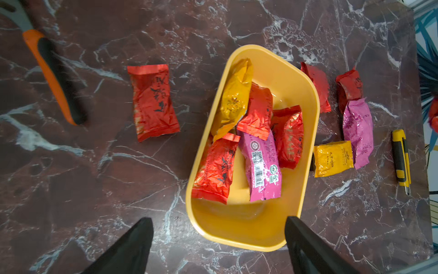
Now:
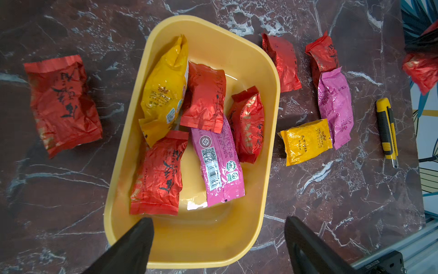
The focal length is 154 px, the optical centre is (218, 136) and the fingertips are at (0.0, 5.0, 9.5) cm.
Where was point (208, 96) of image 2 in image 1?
[260, 109]
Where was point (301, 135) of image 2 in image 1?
[329, 152]
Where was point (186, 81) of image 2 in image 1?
[249, 95]
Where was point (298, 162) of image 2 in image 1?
[324, 176]
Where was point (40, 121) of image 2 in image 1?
[138, 112]
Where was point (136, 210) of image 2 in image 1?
[195, 194]
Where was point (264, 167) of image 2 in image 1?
[302, 173]
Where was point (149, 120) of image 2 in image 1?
[228, 122]
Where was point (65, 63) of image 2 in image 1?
[156, 69]
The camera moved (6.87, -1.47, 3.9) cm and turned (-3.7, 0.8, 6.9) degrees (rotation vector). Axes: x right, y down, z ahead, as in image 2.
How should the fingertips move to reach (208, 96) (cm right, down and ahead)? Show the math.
Match in image 1: (260, 109)
Lens distortion: small
Without the rotation = (260, 109) rotated by (3.7, -0.8, -6.9) degrees = (254, 94)
Shift in x = 254 − 208 = 46 px
Pixels from centre = 254 − 218 = 36 px
Depth = (focal length × move right − pixels from centre × move ahead) ÷ shift = (154 × 6.87 − 36 × 3.9) ÷ 46 = (1057.98 − 140.4) ÷ 46 = 917.58 ÷ 46 = 19.9 cm
Right of the camera ≈ -1.3 cm
Down from the camera ≈ -4.8 cm
Offset = (right, down, depth) − fingertips = (-1.3, -4.8, 19.9) − (0.0, 5.0, 9.5) = (-1.3, -9.8, 10.4) cm
Between the fingers? no
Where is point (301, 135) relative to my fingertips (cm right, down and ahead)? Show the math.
Match in image 1: (329, 152)
Lens distortion: small
Without the rotation = (329, 152) rotated by (3.7, -0.8, -6.9) degrees = (326, 129)
Shift in x = 326 − 301 = 25 px
Pixels from centre = 326 − 218 = 108 px
Depth = (focal length × move right − pixels from centre × move ahead) ÷ shift = (154 × 6.87 − 108 × 3.9) ÷ 25 = (1057.98 − 421.2) ÷ 25 = 636.78 ÷ 25 = 25.5 cm
Right of the camera = (x − centre x) × depth ÷ focal length = (301 − 218) × 25.5 ÷ 154 = 13.7 cm
Down from the camera = (y − centre y) × depth ÷ focal length = (135 − 136) × 25.5 ÷ 154 = -0.2 cm
Offset = (right, down, depth) − fingertips = (13.7, -0.2, 25.5) − (0.0, 5.0, 9.5) = (13.7, -5.2, 16.0) cm
Between the fingers? no
